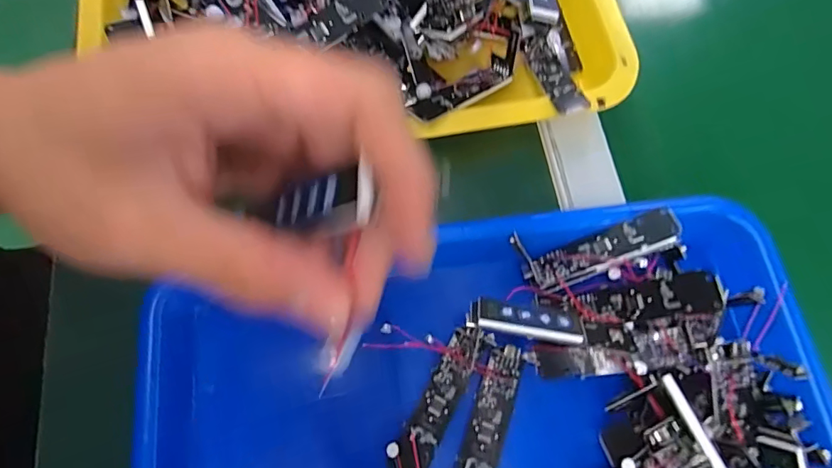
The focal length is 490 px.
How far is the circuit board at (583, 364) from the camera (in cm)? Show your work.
Edge pixels: (535, 362), (631, 363)
Actual size: about 5.0 cm
Size in the image = sqrt((631 - 535)^2 + (363 - 362)^2) = 96 px
Distance = focal length * actual size / size in the image = 490 * 5.0 / 96 = 25.5 cm
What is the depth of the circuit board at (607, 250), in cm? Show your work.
Edge pixels: (525, 268), (681, 233)
Actual size: about 8.6 cm
Size in the image = sqrt((681 - 525)^2 + (268 - 233)^2) = 160 px
Distance = focal length * actual size / size in the image = 490 * 8.6 / 160 = 26.3 cm
